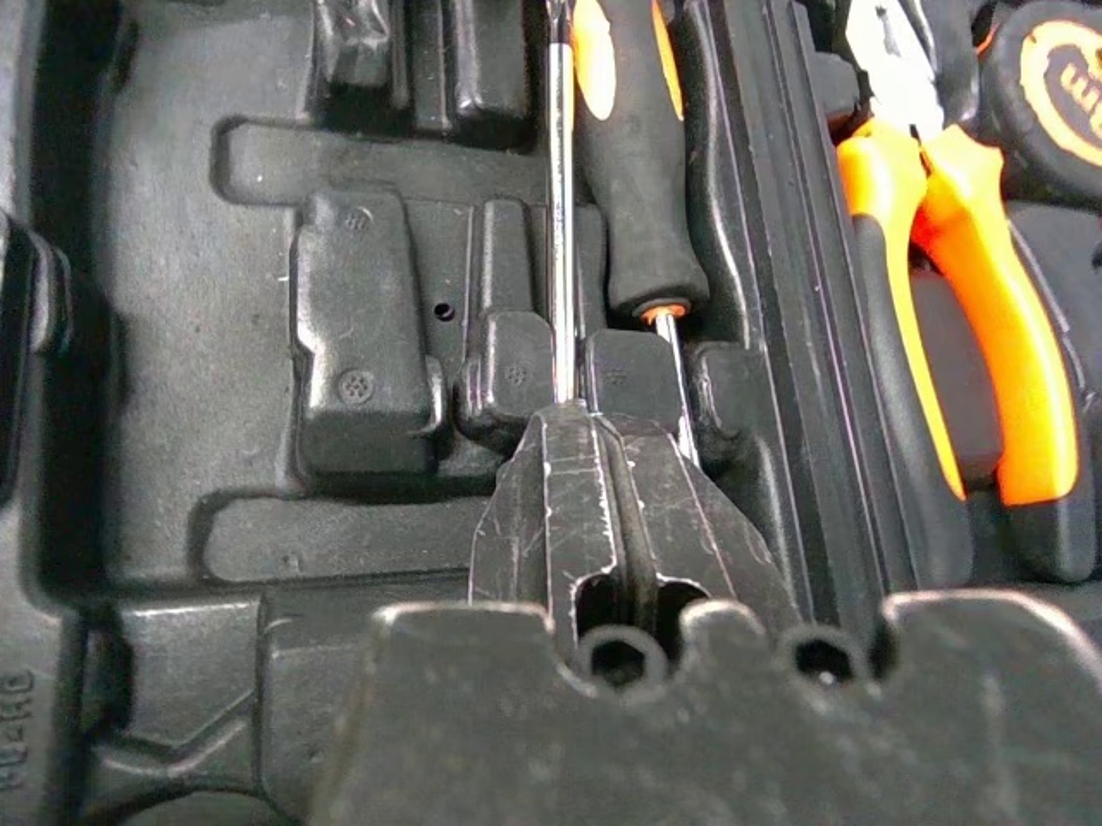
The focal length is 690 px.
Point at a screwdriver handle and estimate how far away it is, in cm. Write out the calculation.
Pixel: (629, 107)
Opposite edges: (582, 162), (685, 148)
Apparent size = √((685 − 582)² + (162 − 148)²) = 104 px
True size ≈ 2.1 cm
Distance = focal length × true size ÷ apparent size = 690 × 2.1 ÷ 104 = 13.9 cm
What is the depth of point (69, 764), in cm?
8.8
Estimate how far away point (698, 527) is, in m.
0.07
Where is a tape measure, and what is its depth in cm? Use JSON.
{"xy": [1042, 59], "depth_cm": 17.2}
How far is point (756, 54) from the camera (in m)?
0.15
